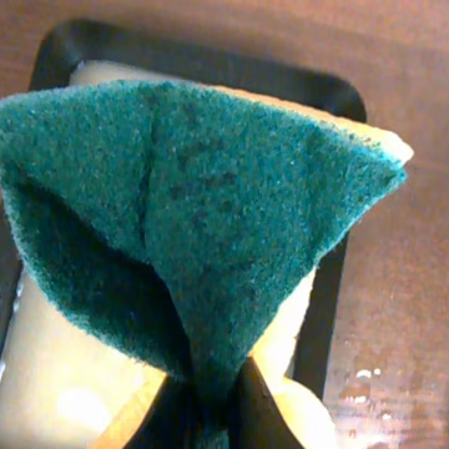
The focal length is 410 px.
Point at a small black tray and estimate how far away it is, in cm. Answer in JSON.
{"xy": [82, 41], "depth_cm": 23.9}
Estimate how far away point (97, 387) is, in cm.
24.3
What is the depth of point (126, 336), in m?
0.079
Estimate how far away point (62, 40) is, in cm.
23.0
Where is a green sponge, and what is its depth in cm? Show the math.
Position in the image: (187, 192)
Edges: (83, 328), (230, 94)
Span in pixels = sqrt((230 - 83)^2 + (328 - 94)^2) = 276 px
Real span ≈ 5.3 cm
Depth = focal length * real span / span in pixels = 410 * 5.3 / 276 = 7.9 cm
